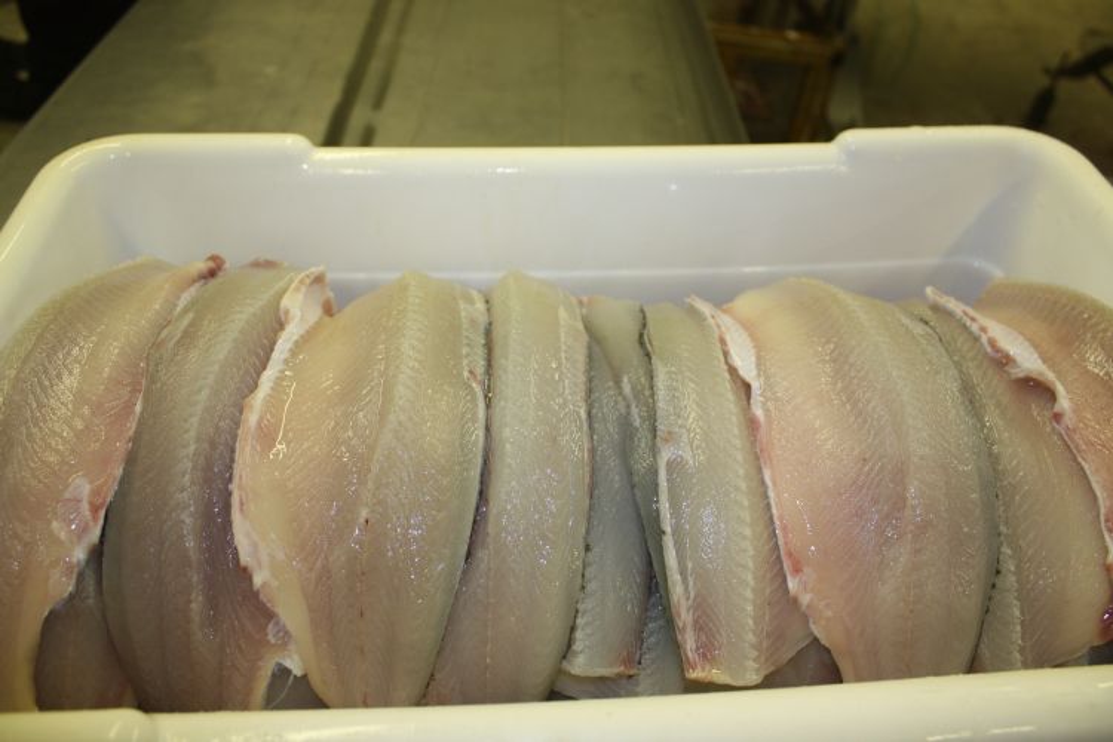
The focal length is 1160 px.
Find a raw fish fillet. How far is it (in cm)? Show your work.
Position in the image: (189, 503)
Opposite edges: (171, 708), (229, 272)
Size in the image = √((229 - 171)² + (708 - 272)²) = 440 px
Real size ≈ 27.0 cm
Depth = focal length · real size / size in the image = 1160 · 27.0 / 440 = 71.2 cm
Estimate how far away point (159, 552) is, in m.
0.701
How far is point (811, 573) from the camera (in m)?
0.724
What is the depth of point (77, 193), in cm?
90.3
